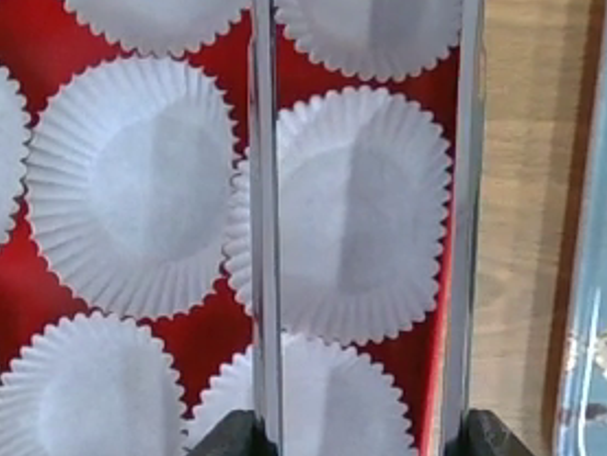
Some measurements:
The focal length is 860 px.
If you stretched a string from the spot at pixel (156, 332) straight to the spot at pixel (55, 441), how long would it be? Answer: 5.0cm
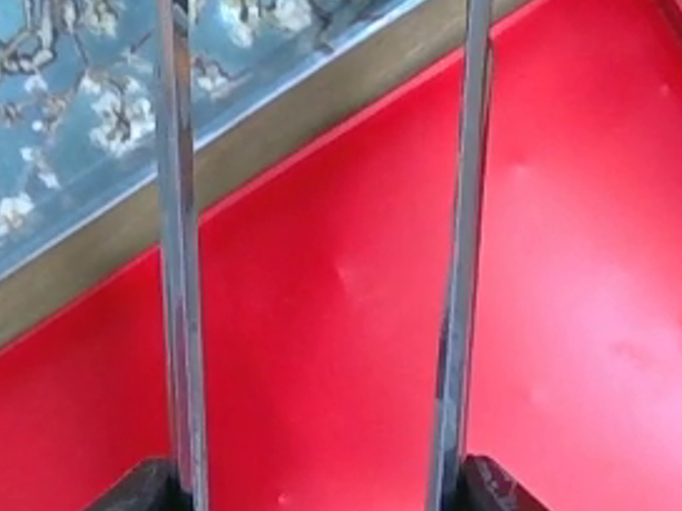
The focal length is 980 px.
If you stretched a string from the spot at pixel (53, 151) straight to the spot at pixel (94, 16), how long would it be? Answer: 3.2cm
